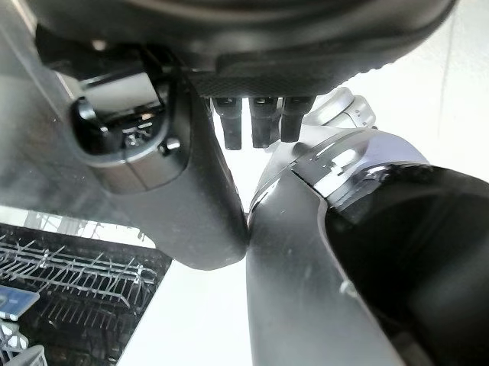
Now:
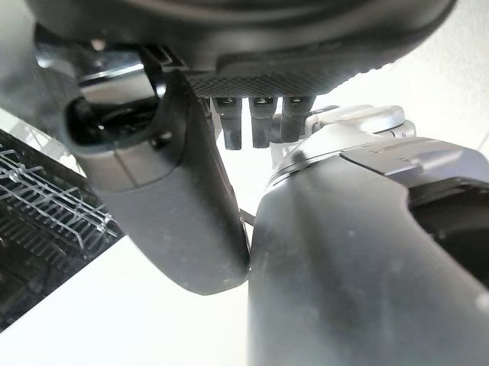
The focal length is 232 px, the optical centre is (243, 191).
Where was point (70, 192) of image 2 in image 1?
[98, 259]
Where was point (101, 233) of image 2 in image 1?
[139, 285]
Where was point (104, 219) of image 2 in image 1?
[137, 272]
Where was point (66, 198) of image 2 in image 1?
[98, 266]
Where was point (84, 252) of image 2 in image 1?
[130, 307]
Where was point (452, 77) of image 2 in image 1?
hidden
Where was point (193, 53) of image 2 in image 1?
on the gripper
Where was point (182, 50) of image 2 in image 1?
on the gripper
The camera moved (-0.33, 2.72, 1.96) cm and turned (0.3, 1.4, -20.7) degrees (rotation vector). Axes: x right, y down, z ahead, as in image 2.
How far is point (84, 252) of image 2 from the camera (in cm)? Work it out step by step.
Match in image 1: (130, 307)
Lens distortion: small
With the camera's turn undone = (130, 307) rotated by (-0.3, -1.4, 20.7) degrees = (88, 261)
Parallax in y = 261 - 252 = 9 px, too small to triangulate
Depth by eye ~ 55.3 cm
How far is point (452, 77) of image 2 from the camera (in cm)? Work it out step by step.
Match in image 1: hidden, so can't triangulate
Depth by eye ~ 60.1 cm
